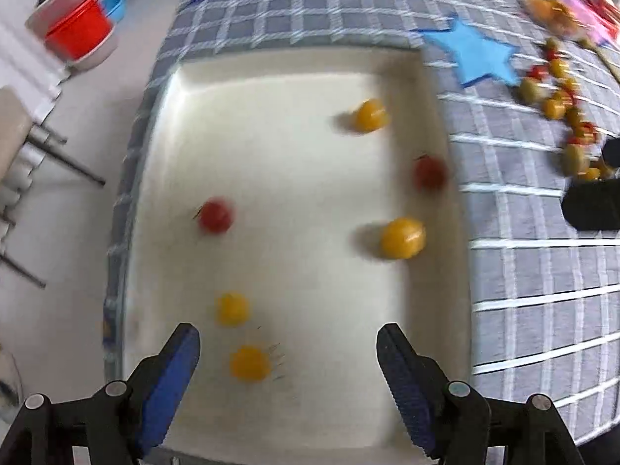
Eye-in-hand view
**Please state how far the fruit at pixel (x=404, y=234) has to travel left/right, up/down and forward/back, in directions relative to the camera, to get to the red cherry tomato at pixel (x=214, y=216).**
left 4 in; up 0 in; forward 1 in

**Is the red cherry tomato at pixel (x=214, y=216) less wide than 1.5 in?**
yes

